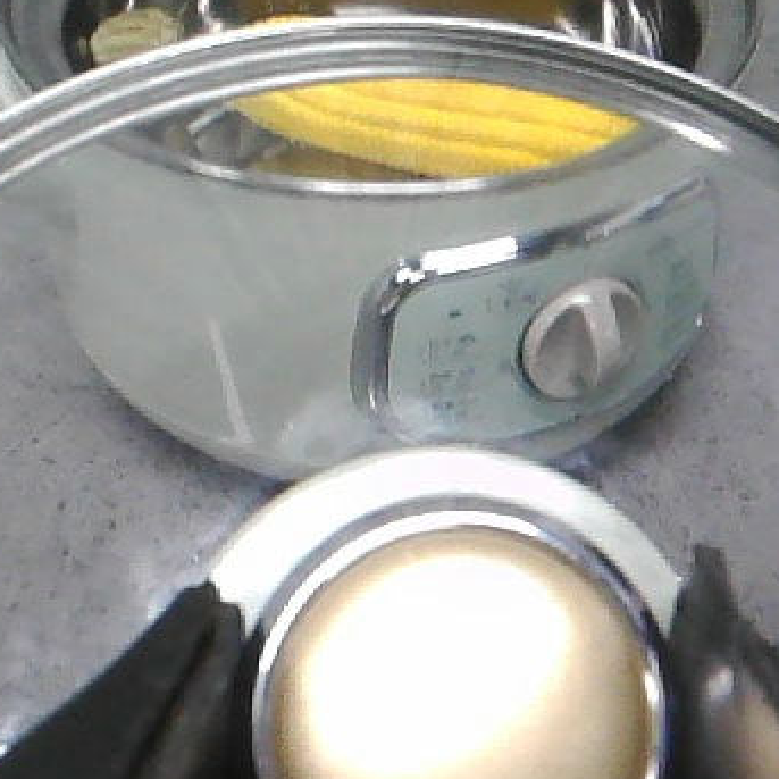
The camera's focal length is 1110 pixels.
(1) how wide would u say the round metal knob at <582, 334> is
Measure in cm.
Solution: 4.1 cm
